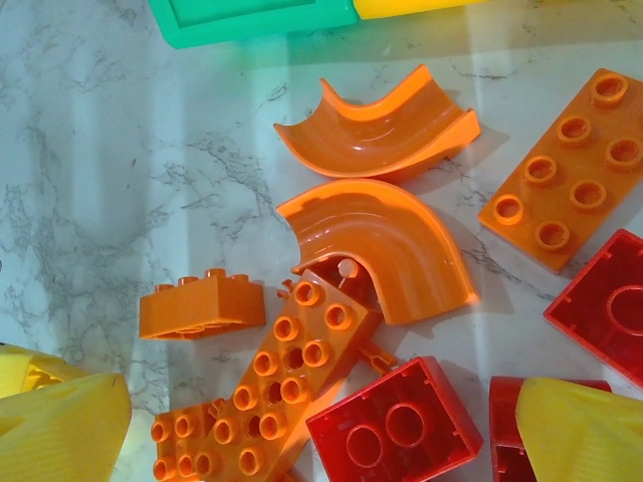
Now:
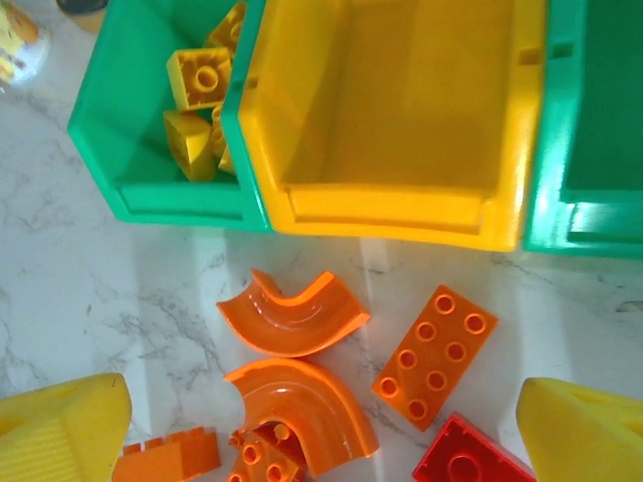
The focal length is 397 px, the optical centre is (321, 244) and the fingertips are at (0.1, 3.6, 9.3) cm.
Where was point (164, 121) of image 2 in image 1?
out of view
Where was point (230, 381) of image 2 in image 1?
[284, 216]
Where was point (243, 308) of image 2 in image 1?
[307, 132]
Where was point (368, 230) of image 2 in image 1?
out of view
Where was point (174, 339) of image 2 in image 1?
[222, 185]
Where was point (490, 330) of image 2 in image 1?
out of view
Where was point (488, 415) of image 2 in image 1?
out of view
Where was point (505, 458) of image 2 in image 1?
out of view
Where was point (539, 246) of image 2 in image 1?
out of view
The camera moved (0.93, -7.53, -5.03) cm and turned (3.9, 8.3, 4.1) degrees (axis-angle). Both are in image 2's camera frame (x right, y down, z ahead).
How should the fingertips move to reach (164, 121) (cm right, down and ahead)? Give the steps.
In image 1: out of view, so can't triangulate
Estimated depth ~ 27.6 cm
Right of the camera ~ -11.0 cm
Down from the camera ~ -8.7 cm
From the fingertips = (right, down, depth) - fingertips = (-11.0, -8.7, 27.6) - (0.1, 3.6, 9.3) = (-11.1, -12.3, 18.3) cm
If I closed now, would that point be between the fingertips? no
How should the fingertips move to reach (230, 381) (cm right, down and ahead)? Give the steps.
In image 1: (284, 216)
Lens distortion: small
Corrected for the turn = (284, 216) rotated by (-3.9, -8.3, -4.1) degrees = (224, 248)
Shift in y = 248 - 381 = -133 px
Pixels from centre = 248 - 244 = 4 px
Depth = (focal length * move down - pixels from centre * move ahead) / shift = (397 * (-7.53) - 4 * (-5.03)) / (-133) = (-2989.41 - (-20.12)) / (-133) = -2969.29 / (-133) = 22.3 cm
Right of the camera = (x - centre x) * depth / focal length = (230 - 321) * 22.3 / 397 = -5.1 cm
Down from the camera = (y - centre y) * depth / focal length = (381 - 244) * 22.3 / 397 = 7.7 cm
From the fingertips = (right, down, depth) - fingertips = (-5.1, 7.7, 22.3) - (0.1, 3.6, 9.3) = (-5.2, 4.1, 13.0) cm
If I closed now, would that point be between the fingertips? no
